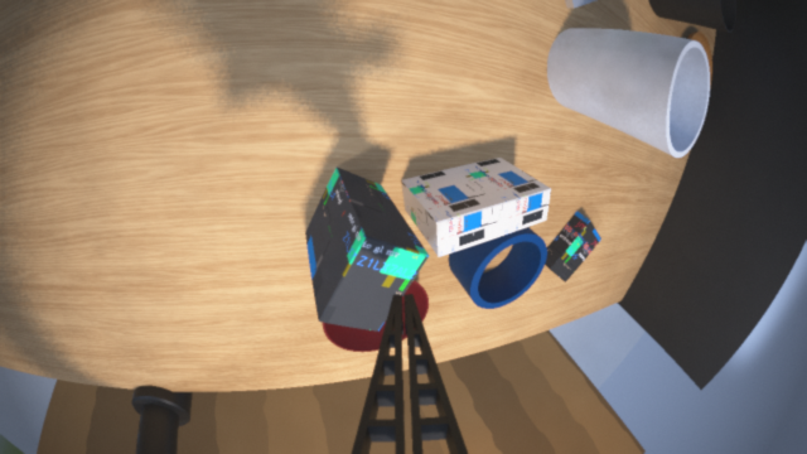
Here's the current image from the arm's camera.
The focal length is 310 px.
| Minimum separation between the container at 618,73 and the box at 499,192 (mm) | 82 |
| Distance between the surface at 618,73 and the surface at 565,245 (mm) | 229 |
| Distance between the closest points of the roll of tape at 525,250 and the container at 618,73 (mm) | 123 |
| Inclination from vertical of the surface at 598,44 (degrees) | 2 |
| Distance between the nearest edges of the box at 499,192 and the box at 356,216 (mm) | 17 |
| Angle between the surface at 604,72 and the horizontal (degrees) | 88 |
